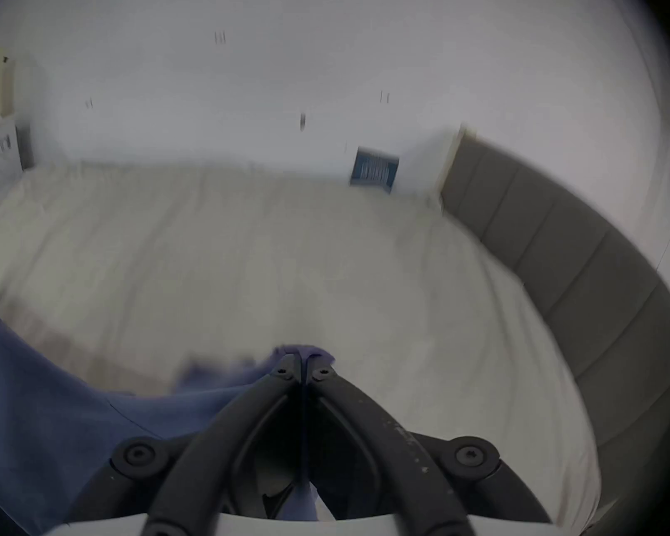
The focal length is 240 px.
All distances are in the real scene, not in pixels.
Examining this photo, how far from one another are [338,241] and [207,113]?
0.705 metres

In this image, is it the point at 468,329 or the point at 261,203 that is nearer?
the point at 468,329

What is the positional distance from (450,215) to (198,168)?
900 millimetres

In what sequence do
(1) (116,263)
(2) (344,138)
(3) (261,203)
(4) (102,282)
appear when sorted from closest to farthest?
(4) (102,282), (1) (116,263), (3) (261,203), (2) (344,138)

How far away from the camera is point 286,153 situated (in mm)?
802

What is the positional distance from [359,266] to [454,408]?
288 millimetres

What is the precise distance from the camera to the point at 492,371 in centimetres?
31.0

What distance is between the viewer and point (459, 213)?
75.1 centimetres

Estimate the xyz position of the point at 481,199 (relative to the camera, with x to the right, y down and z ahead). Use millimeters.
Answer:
(474, -209, 648)

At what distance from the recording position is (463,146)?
2.455 feet

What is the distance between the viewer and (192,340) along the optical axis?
0.819 feet

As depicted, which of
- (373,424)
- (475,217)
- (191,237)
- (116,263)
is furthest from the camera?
(475,217)

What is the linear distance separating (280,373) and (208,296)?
268 millimetres

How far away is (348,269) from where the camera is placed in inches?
16.81

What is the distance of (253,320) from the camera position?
30.0cm

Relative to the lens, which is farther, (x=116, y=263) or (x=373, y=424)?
(x=116, y=263)

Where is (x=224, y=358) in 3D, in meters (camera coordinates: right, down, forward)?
(-0.129, 0.110, 0.249)

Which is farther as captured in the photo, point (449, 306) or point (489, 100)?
point (489, 100)

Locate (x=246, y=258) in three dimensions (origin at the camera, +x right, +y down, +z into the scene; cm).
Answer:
(-15.0, -1.5, 38.5)

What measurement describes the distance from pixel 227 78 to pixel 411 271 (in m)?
0.851

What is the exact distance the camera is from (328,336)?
1.026ft

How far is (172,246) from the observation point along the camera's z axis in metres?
0.352

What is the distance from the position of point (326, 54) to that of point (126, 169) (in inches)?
32.07
